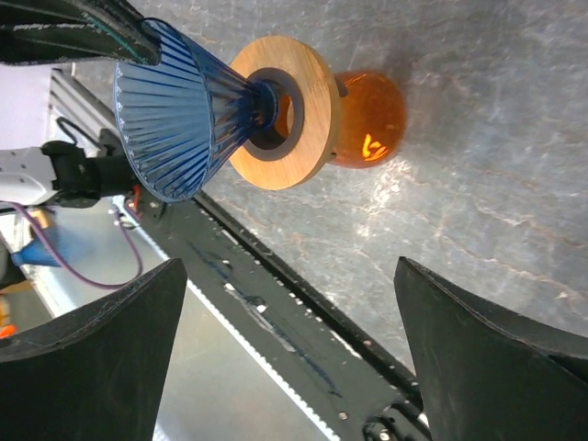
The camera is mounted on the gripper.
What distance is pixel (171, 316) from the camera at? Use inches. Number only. 5.2
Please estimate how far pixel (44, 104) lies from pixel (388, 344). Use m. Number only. 0.797
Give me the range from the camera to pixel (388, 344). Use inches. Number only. 16.0
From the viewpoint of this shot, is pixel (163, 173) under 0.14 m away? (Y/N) N
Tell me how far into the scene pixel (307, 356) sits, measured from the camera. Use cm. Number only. 47.7
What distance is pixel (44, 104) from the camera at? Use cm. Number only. 79.0
